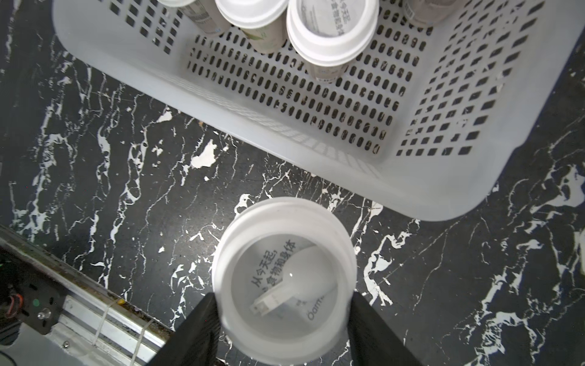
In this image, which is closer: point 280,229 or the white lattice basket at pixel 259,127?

Point 280,229.

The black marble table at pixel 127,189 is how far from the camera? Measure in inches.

About 11.1 inches.

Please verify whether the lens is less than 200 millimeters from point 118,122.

No.

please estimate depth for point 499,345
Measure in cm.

About 22.1 centimeters.

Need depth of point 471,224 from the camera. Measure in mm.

About 223 millimeters.

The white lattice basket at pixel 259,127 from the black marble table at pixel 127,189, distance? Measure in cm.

About 24.3 centimeters.

